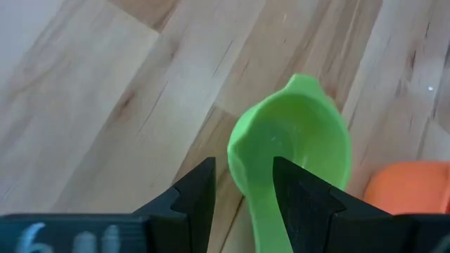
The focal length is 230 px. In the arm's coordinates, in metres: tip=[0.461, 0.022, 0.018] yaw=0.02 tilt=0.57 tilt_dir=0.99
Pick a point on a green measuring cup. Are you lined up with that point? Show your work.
Green measuring cup: at (295, 152)
Going straight down, the gripper lands at: (247, 168)
Gap right in the picture ~ 0.043 m
Gap up in the picture ~ 0.007 m
Picture right, in the arm's axes = (cos(yaw), sin(yaw)) = (cos(0.02), sin(0.02)) = (1.000, 0.020)
Picture up, in the arm's axes = (-sin(yaw), cos(yaw)) = (-0.020, 1.000)
Move = gap right * picture right + gap up * picture up = 0.043 * (1.000, 0.020) + 0.007 * (-0.020, 1.000) = (0.043, 0.008) m
Goal = tip + move = (0.461, 0.022) + (0.043, 0.008) = (0.504, 0.030) m
Distance to move = sqrt(0.043**2 + 0.008**2) = 0.044 m
Lined up (within 0.02 m)? 0.044 >= 0.02, so no
